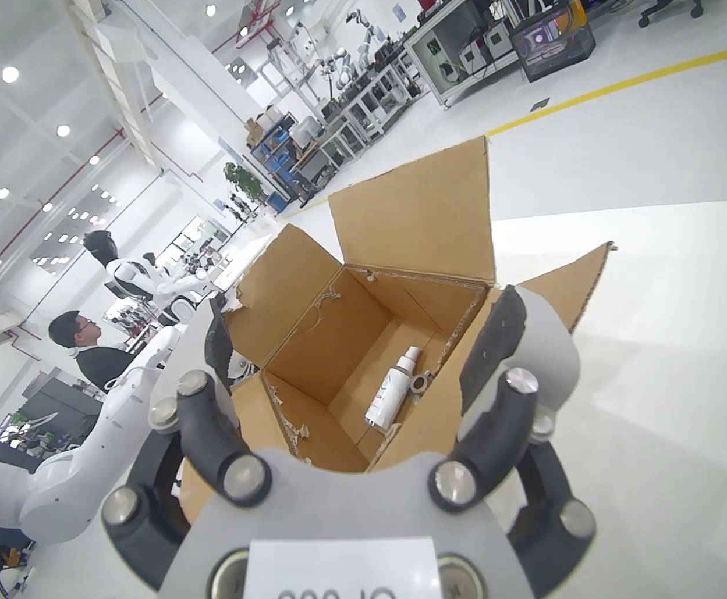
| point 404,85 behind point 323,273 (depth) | 416 centimeters |
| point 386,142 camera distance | 434 centimeters |
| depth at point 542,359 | 8 centimeters |
